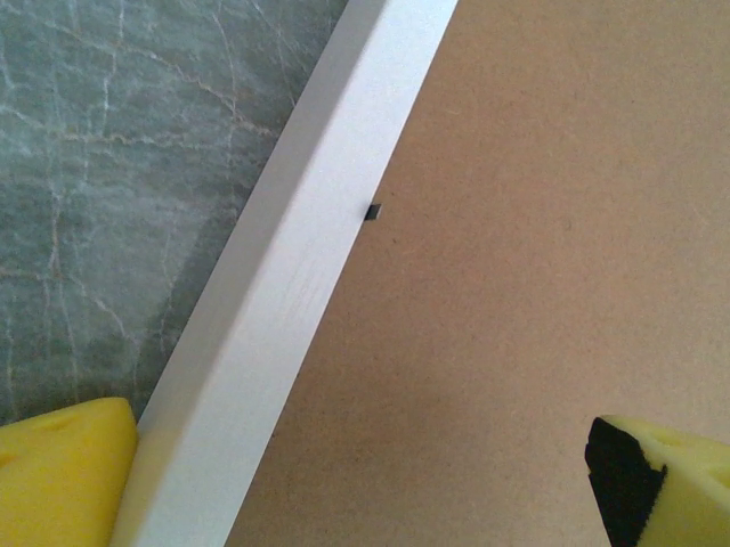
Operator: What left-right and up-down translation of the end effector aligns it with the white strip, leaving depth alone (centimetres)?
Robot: 2.6 centimeters to the left and 1.7 centimeters up.
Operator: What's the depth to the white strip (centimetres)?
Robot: Approximately 8.0 centimeters.
